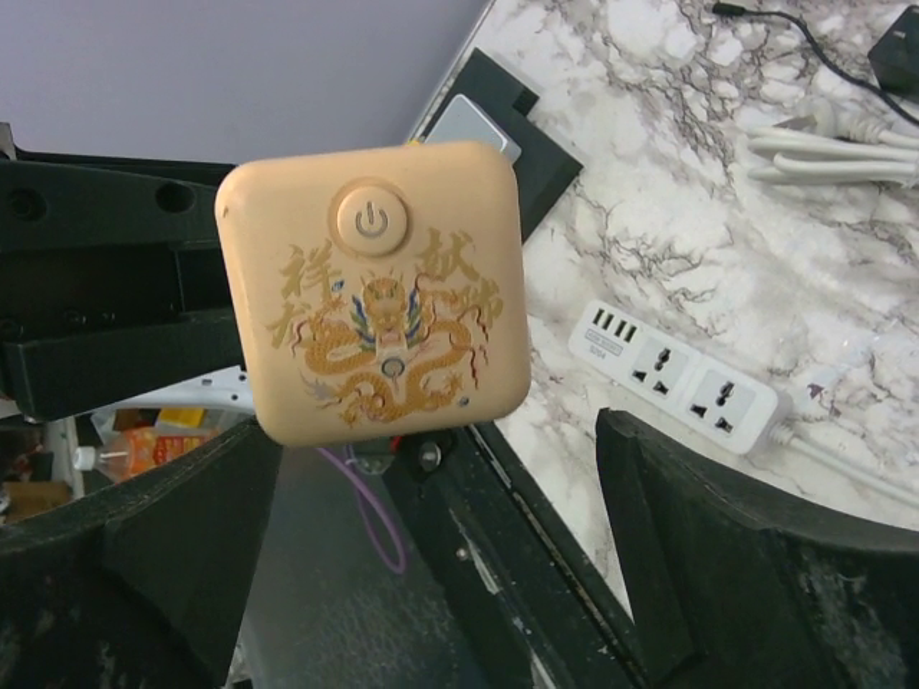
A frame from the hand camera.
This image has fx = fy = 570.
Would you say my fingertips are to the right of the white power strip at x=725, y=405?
No
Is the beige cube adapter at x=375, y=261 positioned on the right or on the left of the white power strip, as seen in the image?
left
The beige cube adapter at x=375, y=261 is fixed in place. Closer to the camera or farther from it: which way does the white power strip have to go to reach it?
closer
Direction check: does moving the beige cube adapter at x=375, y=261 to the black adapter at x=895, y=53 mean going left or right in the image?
right
